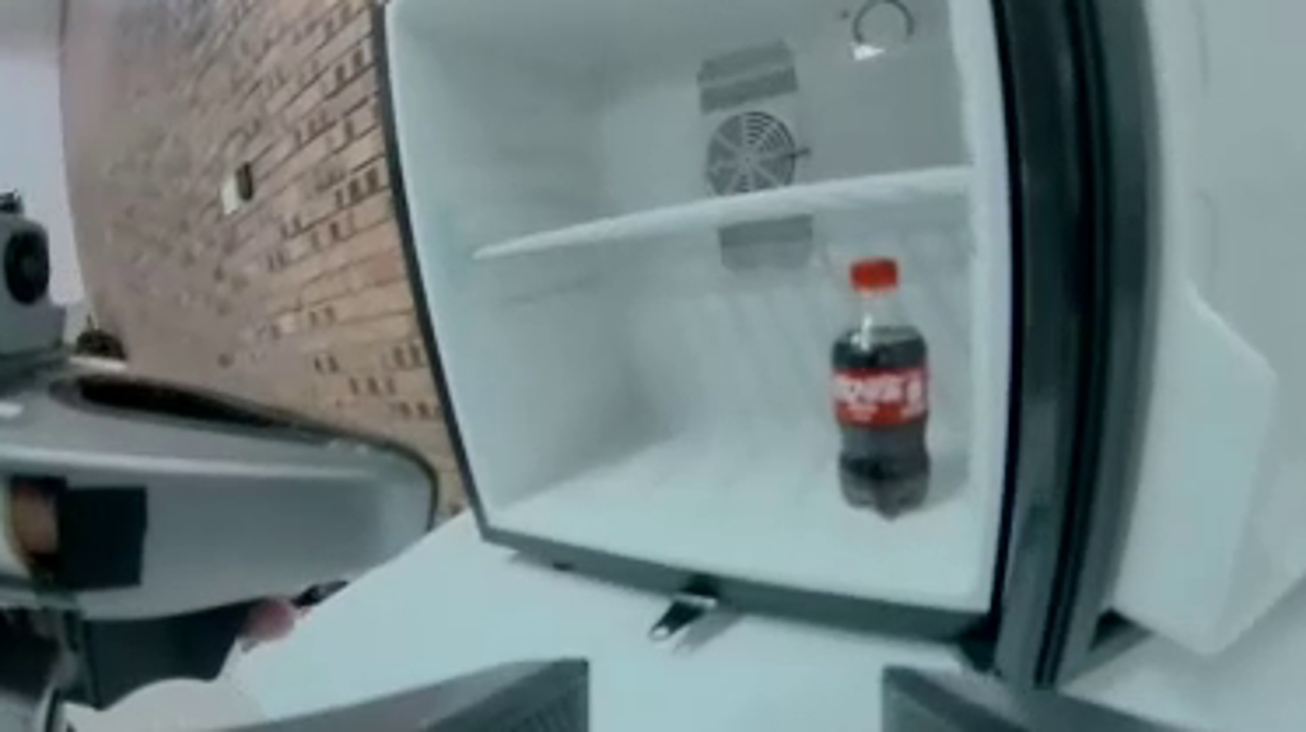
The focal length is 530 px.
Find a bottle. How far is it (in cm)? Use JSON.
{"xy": [880, 366], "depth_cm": 29.8}
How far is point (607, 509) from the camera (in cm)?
40.9
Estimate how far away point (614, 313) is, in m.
0.530
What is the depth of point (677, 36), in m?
0.413
